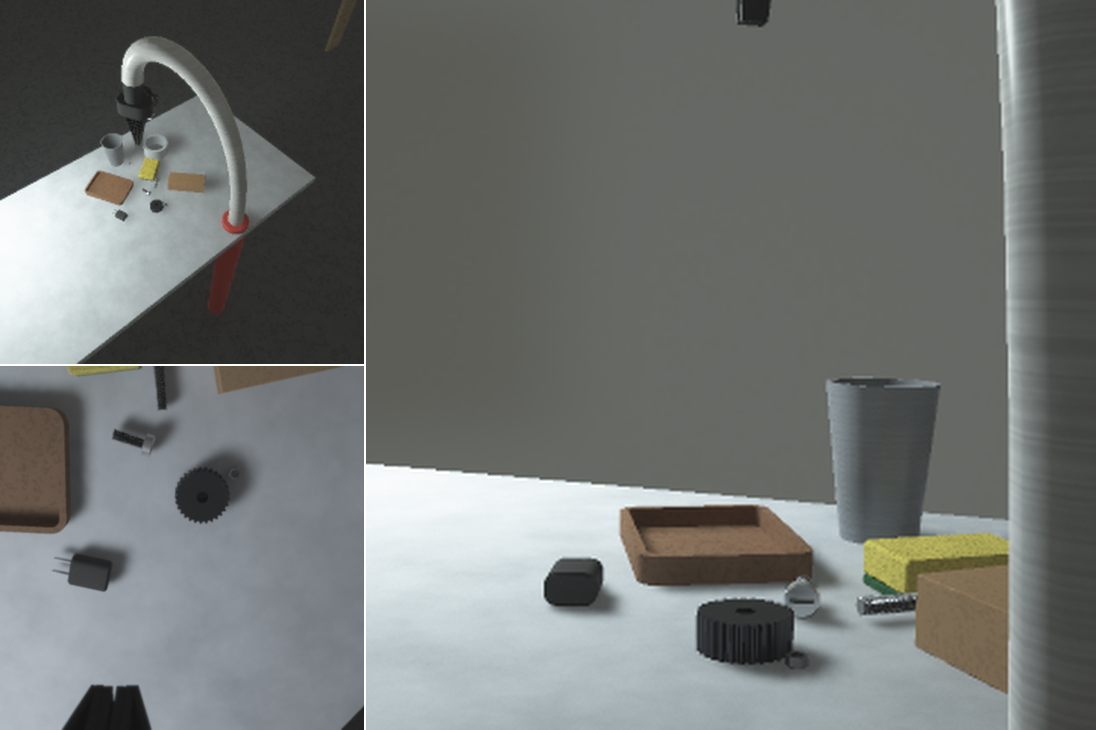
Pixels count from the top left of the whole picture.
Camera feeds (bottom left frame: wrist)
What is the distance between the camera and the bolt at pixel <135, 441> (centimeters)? 37.1 cm
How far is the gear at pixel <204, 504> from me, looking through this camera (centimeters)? 38.3 cm
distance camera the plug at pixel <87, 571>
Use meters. 0.400 m
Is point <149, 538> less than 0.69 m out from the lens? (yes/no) Yes
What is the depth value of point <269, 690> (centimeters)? 46.1 cm
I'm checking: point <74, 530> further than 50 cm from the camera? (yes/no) No
